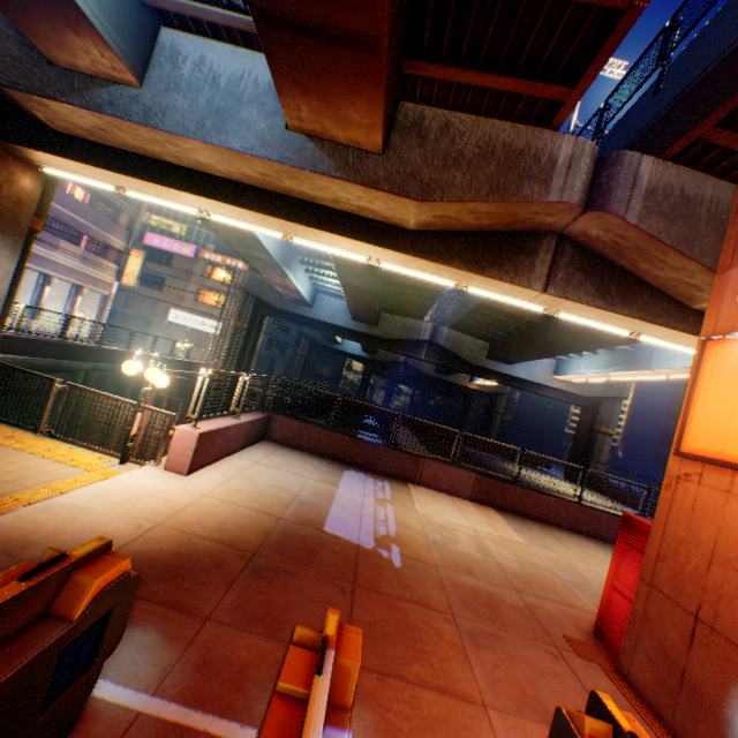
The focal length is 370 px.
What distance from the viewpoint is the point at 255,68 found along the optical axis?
26.1ft

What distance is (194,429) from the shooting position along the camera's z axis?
766 cm

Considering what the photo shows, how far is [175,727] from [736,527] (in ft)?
18.9

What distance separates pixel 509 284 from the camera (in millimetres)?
9102

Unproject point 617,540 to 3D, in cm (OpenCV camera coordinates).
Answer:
(403, 278, 599)

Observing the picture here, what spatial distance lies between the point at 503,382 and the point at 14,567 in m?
31.6

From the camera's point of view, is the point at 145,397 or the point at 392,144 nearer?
the point at 145,397

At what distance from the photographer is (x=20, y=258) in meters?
10.8

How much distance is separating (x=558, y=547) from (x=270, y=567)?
8.67 metres

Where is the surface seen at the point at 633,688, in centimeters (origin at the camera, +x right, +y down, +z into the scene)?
(342, 414, 477)

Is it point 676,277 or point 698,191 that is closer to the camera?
point 698,191

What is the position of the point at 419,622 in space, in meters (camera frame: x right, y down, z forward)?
(0.67, 3.36, 4.89)

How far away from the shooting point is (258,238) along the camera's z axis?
16.1m

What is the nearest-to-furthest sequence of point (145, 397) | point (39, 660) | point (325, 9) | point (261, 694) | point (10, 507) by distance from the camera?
1. point (39, 660)
2. point (261, 694)
3. point (10, 507)
4. point (325, 9)
5. point (145, 397)

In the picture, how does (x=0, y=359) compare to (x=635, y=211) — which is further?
(x=0, y=359)

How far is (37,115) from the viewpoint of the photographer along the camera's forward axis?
29.4 feet

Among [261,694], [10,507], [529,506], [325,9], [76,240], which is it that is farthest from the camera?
[76,240]

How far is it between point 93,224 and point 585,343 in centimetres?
3473

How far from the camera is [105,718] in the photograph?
104 inches

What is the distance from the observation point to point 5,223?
10.2 meters

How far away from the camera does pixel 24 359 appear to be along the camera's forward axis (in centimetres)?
1456

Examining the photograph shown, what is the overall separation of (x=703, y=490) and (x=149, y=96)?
39.6ft

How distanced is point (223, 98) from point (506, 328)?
2064 centimetres
